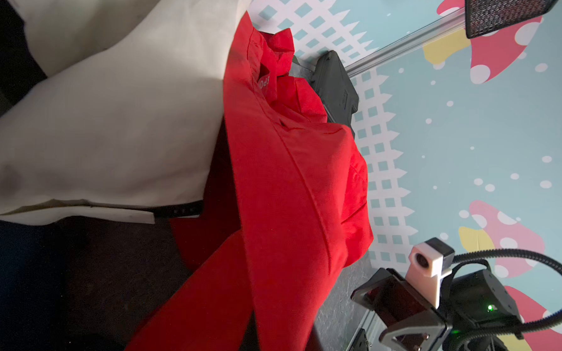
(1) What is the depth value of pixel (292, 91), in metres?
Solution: 0.393
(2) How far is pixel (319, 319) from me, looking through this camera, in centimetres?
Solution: 47.2
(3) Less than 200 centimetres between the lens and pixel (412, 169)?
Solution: yes
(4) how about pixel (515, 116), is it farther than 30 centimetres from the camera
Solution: yes
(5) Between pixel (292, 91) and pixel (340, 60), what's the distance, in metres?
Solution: 0.331
